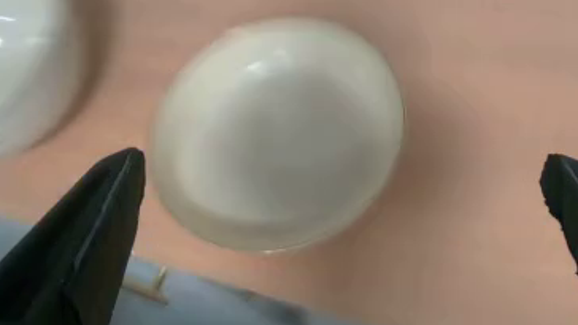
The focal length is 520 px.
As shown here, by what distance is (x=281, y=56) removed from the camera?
0.320 meters

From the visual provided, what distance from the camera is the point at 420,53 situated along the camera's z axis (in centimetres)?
31.1

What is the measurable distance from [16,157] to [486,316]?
29.1 centimetres

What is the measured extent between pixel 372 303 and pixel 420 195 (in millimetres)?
61

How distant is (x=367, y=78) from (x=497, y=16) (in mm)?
91

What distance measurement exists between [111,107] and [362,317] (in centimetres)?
20.8

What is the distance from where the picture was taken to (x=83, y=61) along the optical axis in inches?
13.08

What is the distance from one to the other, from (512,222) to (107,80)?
0.870 feet

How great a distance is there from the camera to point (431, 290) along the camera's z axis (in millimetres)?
242

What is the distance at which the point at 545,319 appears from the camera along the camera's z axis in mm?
225

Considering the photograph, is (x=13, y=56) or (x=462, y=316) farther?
(x=13, y=56)

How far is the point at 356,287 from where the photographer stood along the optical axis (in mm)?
251

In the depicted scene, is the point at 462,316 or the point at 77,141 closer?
the point at 462,316

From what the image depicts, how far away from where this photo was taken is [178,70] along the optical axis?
34.3 cm

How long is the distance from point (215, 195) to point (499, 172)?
0.152m

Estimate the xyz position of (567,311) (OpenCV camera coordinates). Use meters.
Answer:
(0.124, 0.066, 0.224)

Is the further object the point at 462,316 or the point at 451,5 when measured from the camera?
the point at 451,5

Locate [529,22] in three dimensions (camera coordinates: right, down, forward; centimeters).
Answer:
(14.3, -8.3, 30.5)

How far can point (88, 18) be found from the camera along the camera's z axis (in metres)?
0.389

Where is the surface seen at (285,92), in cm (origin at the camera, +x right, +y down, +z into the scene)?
(-0.2, -4.2, 31.5)

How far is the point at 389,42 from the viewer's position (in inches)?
12.57
